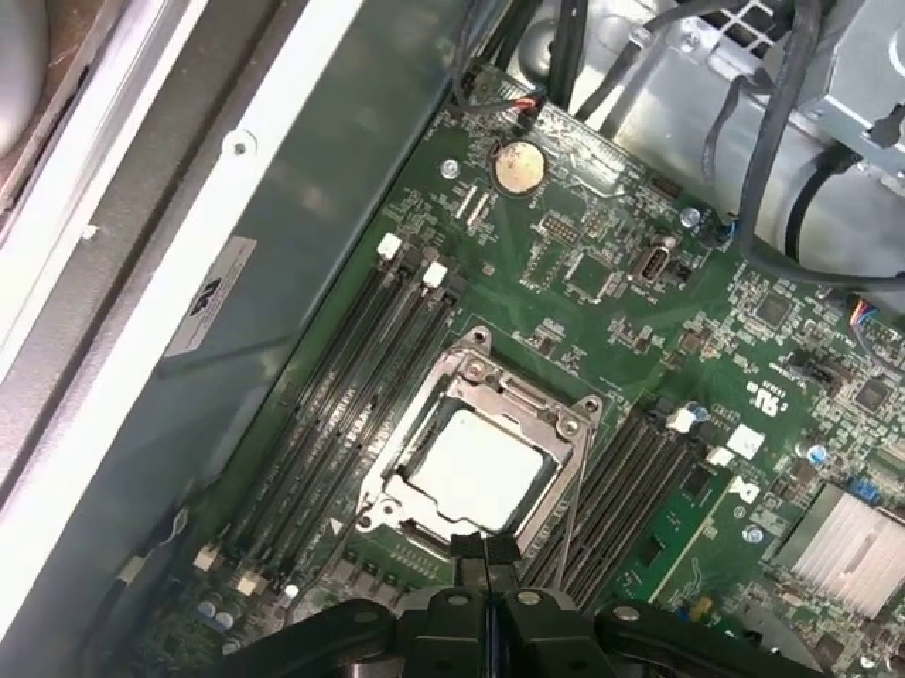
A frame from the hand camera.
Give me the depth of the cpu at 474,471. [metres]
Roughly 0.235 m from the viewpoint.
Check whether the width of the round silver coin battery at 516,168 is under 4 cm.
yes
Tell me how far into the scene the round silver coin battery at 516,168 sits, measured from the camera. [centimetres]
Somewhere near 22.5 cm.
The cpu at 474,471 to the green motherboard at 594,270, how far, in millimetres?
Estimated: 98 mm.
